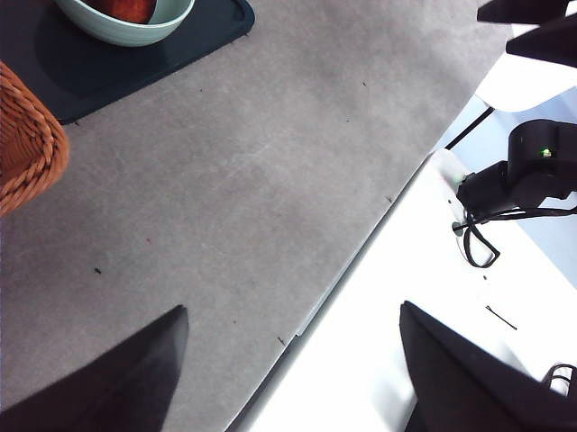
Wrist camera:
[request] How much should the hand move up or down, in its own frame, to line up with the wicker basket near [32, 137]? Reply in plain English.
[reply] It's 2.7 centimetres up in the gripper's frame.
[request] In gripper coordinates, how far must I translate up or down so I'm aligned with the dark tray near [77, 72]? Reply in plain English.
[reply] Move 6.4 centimetres up.
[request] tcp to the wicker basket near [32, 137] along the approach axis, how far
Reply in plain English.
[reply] Around 15.6 centimetres to go.
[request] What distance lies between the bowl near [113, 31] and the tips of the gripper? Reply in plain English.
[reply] It's 30.7 centimetres.
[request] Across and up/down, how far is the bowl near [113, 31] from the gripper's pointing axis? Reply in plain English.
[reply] Move 14.6 centimetres left and 9.5 centimetres up.
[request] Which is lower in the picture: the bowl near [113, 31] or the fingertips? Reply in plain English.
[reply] The fingertips are lower in the picture.
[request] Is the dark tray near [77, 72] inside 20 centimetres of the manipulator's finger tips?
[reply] Nope.
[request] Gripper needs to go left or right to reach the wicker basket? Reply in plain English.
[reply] Left, that's it.
